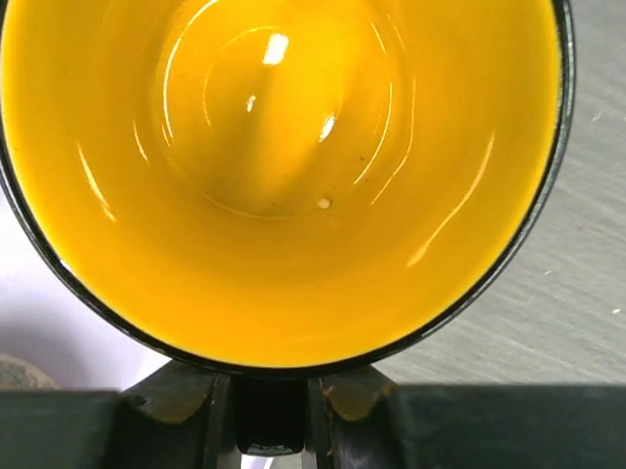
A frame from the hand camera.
Which is closer to the camera if you compare point (139, 166) and point (556, 247)?
a) point (139, 166)
b) point (556, 247)

a)

From where this photo was taken, how far away is point (159, 225)?
a) 6 centimeters
b) 11 centimeters

b)

Is point (546, 351) out past 20 centimeters from the camera?
a) No
b) Yes

b)

Which is farther out, point (331, 252) or point (285, 382)?
a) point (331, 252)
b) point (285, 382)

a)

Please report the distance between the lens and point (126, 232).
a) 32 centimeters
b) 18 centimeters
c) 6 centimeters
d) 10 centimeters

d)

